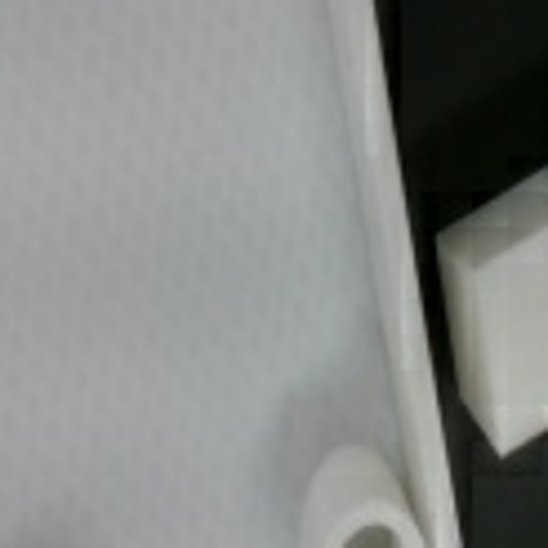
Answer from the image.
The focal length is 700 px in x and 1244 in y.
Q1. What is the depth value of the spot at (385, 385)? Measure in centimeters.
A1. I'd say 21.0 centimetres.

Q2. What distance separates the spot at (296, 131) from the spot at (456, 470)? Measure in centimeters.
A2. Somewhere around 7.9 centimetres.

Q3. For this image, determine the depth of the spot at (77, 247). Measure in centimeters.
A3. About 19.5 centimetres from the camera.

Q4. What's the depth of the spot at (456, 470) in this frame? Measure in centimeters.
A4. Roughly 21.7 centimetres.

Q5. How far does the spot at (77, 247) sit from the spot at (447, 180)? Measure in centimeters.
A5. 10.6 centimetres or so.

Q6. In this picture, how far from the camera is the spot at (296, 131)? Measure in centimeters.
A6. 19.9 centimetres or so.

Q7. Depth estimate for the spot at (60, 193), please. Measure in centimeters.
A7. The spot at (60, 193) sits about 19.3 centimetres away.

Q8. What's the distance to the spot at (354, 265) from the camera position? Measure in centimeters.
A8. That's 20.5 centimetres.

